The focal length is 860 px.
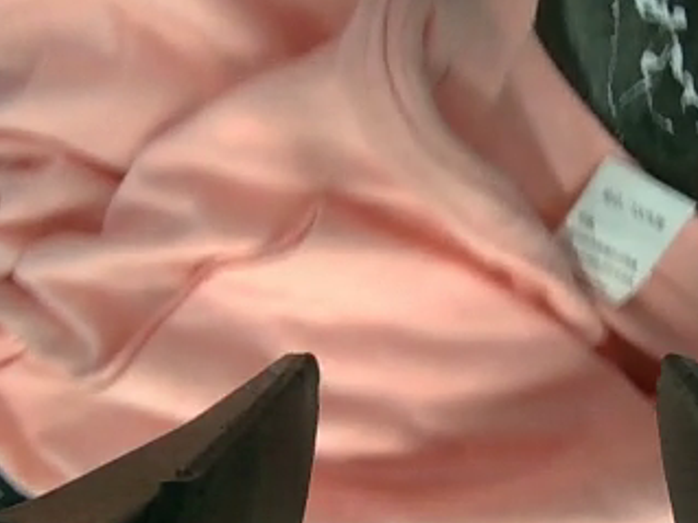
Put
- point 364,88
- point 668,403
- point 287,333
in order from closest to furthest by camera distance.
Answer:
point 668,403, point 364,88, point 287,333

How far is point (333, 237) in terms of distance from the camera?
0.604 ft

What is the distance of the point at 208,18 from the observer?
171 millimetres

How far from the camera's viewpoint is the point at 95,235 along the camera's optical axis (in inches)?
8.37

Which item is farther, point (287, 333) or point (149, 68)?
point (287, 333)

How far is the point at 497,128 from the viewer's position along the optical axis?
0.183 meters

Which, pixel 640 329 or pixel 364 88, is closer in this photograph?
pixel 364 88

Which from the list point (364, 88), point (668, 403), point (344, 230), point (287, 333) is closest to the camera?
point (668, 403)

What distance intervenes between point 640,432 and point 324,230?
0.308 feet

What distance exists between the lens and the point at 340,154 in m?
0.175

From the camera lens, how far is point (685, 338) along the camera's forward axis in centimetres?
20.2

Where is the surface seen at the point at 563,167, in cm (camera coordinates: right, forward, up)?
(4.8, 18.9, 2.1)

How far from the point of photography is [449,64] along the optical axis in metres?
0.165

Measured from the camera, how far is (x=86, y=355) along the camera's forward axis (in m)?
0.224

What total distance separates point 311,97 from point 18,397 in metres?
0.144

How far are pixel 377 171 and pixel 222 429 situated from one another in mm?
79

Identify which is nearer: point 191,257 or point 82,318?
point 191,257

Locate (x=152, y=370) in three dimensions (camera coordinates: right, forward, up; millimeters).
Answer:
(-48, 225, -27)

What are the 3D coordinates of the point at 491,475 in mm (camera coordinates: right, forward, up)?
(36, 212, -54)

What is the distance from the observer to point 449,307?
0.197m

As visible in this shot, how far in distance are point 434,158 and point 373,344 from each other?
5.6 cm

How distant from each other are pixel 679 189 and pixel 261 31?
97 millimetres

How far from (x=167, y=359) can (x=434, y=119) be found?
0.324ft
